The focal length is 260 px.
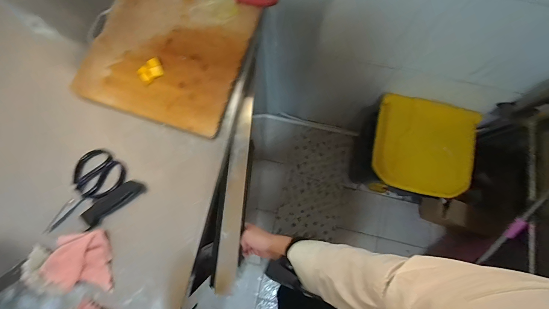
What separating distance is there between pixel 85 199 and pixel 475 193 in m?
1.40

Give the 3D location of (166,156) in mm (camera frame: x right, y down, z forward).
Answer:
(-243, 5, 595)

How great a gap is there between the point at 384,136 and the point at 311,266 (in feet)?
2.05

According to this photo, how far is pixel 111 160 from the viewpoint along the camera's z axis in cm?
56.4

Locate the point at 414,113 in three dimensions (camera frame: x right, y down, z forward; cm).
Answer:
(48.4, -14.1, 91.8)

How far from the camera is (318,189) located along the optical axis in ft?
4.39

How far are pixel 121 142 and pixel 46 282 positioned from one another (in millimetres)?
293

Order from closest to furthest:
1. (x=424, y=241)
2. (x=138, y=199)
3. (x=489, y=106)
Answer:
(x=138, y=199)
(x=489, y=106)
(x=424, y=241)

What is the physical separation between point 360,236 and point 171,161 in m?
1.02

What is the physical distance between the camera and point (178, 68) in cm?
59.1

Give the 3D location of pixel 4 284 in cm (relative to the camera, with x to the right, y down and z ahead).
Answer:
(-52.2, 25.1, 51.2)

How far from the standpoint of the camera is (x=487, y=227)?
1.05 metres

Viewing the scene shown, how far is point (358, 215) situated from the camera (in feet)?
4.32

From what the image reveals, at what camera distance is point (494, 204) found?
111.1cm

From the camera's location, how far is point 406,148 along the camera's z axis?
92.0cm

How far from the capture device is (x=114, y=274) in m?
0.52

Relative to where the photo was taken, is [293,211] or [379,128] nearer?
[379,128]

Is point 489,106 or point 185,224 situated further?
point 489,106

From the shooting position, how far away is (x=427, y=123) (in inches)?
36.18

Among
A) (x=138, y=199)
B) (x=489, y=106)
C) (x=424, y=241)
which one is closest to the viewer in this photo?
(x=138, y=199)

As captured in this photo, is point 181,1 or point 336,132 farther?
point 336,132

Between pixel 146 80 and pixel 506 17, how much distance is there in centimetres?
82.4

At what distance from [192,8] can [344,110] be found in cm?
80.2
